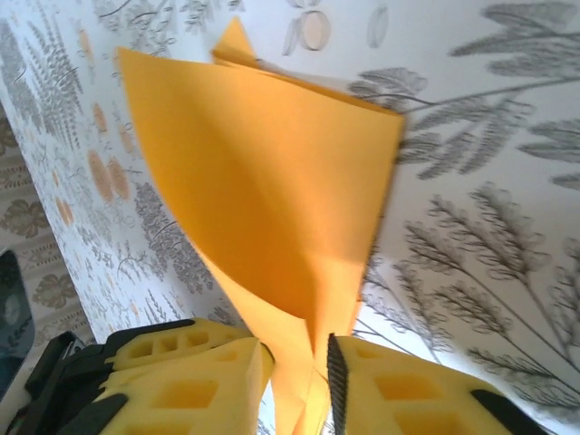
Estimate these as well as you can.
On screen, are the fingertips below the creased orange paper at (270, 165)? yes
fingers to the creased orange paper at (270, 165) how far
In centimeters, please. 6 cm
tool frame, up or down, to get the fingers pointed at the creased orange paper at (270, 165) up
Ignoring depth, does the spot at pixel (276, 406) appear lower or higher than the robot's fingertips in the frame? lower
